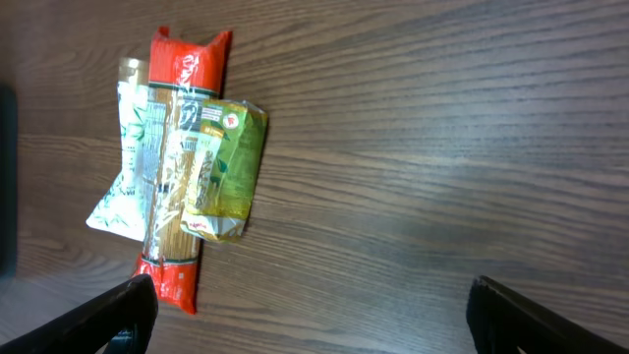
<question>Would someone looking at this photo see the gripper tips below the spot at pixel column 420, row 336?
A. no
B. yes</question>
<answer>A</answer>
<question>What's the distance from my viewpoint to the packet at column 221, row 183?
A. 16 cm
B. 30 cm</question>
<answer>B</answer>
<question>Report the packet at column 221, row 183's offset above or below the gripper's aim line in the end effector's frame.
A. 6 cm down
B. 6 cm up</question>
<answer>A</answer>
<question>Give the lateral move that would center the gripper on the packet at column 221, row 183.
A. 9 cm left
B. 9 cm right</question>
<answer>A</answer>
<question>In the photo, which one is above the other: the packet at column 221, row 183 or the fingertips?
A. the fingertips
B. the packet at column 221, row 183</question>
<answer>B</answer>
